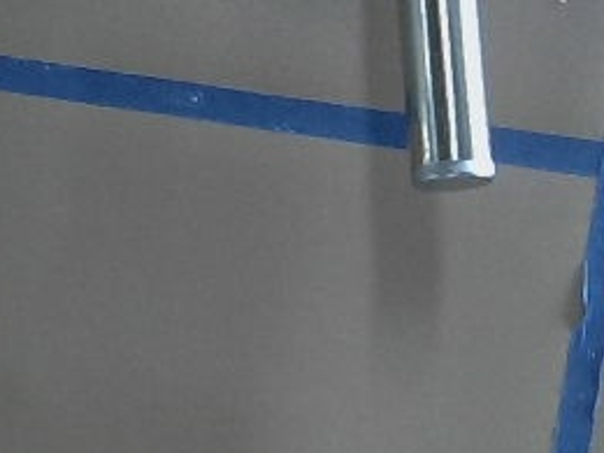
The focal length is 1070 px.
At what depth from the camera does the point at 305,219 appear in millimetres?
301

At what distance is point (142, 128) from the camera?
0.302m

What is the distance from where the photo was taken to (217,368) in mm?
300

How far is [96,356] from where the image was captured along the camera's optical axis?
0.301 metres

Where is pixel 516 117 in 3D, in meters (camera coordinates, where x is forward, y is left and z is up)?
(0.301, -0.059, 0.030)

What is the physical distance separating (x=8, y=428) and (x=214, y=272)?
7.4cm

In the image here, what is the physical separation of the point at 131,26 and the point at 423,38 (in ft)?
0.306

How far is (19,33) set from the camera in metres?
0.303

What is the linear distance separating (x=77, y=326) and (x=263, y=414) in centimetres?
5.8

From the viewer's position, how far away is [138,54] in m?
0.303

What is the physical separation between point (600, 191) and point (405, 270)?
57mm

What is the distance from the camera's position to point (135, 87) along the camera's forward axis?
0.303m

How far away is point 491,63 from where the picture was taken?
301mm

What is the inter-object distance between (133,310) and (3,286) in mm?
38

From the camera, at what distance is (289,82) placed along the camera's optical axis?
0.302 m

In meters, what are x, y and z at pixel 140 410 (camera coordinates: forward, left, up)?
(0.300, 0.046, -0.052)

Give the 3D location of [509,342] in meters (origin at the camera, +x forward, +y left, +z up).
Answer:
(0.299, -0.057, -0.032)

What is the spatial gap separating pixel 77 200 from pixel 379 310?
9.0cm
